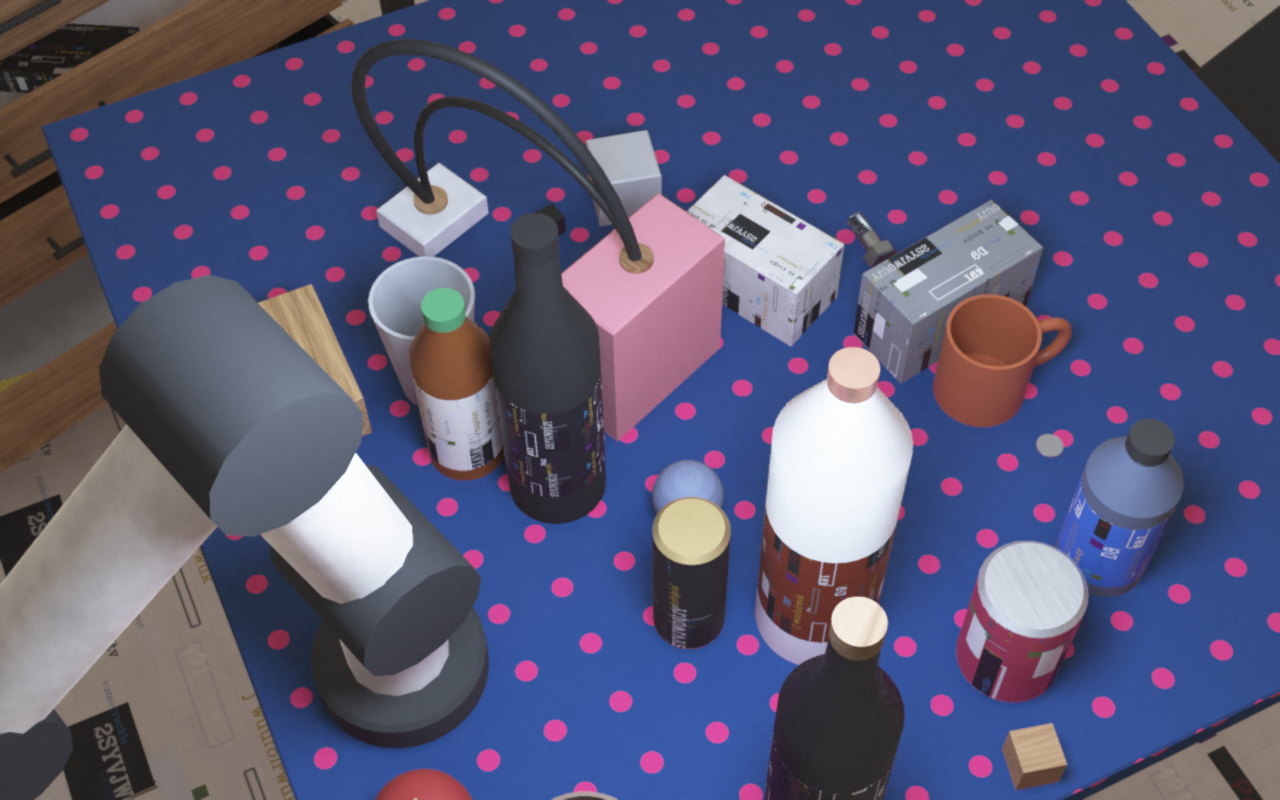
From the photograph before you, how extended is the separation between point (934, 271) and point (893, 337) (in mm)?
61

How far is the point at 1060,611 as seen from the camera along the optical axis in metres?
1.124

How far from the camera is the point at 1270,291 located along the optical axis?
141.6 cm

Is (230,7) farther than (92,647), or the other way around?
(230,7)

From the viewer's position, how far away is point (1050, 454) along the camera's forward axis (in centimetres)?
132.3

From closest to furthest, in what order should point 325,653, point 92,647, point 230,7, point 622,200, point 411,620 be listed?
point 92,647 → point 411,620 → point 325,653 → point 622,200 → point 230,7

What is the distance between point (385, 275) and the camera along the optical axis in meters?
1.295

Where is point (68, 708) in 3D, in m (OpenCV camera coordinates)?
(-0.734, 0.396, 2.164)

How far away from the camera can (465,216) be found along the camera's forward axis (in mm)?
1446

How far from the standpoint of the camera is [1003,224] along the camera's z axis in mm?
1355

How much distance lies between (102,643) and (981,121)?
918 mm

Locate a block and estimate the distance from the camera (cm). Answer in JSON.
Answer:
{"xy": [1034, 756], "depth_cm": 115.0}

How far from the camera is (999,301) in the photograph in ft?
4.325

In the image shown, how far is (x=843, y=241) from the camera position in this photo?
4.763 feet

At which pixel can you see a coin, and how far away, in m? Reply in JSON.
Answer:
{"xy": [1049, 445], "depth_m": 1.328}

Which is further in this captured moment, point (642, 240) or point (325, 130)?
point (325, 130)

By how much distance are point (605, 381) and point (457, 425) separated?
117mm

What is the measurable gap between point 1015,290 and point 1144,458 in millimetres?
271

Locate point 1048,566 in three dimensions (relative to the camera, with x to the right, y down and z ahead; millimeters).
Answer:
(277, 113, 1144)
